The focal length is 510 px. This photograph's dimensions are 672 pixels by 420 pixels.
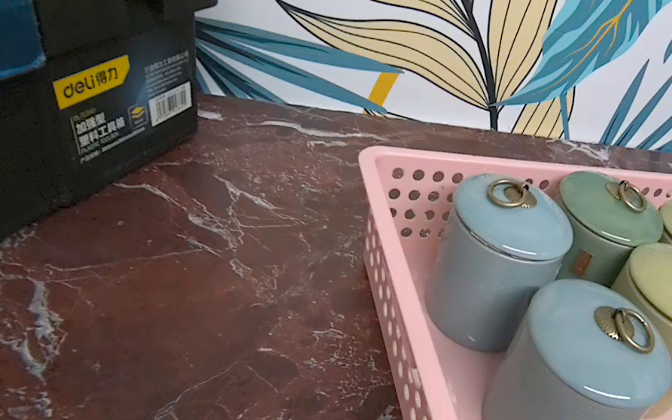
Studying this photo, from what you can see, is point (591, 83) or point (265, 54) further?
point (591, 83)

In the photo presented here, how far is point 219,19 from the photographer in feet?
1.775

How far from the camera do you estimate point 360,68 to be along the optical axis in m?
0.577

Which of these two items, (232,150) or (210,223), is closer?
(210,223)

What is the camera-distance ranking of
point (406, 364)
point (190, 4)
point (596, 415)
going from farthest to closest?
point (190, 4) → point (406, 364) → point (596, 415)

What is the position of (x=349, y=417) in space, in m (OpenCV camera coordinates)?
(0.008, 0.111, 0.285)

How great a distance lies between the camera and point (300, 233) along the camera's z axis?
15.91 inches

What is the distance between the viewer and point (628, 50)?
1.956 feet

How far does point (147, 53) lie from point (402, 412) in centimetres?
28.2

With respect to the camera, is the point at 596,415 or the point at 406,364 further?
the point at 406,364

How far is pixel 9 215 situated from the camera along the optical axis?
354 millimetres

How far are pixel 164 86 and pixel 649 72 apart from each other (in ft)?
1.848

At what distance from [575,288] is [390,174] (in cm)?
14.9

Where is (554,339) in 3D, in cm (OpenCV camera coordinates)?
(10.6, 5.9, 22.6)

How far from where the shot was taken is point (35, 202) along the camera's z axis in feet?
1.199

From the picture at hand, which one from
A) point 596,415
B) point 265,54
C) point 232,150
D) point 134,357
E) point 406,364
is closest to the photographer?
point 596,415

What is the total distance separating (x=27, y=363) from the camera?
0.982 ft

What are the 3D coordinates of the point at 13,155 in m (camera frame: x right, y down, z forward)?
(-0.170, -0.023, 0.342)

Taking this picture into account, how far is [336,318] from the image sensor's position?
34.3 cm

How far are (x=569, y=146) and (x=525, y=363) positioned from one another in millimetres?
432

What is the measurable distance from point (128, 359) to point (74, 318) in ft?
0.137

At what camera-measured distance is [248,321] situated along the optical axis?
33.3 cm

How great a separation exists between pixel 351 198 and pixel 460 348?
0.549 ft
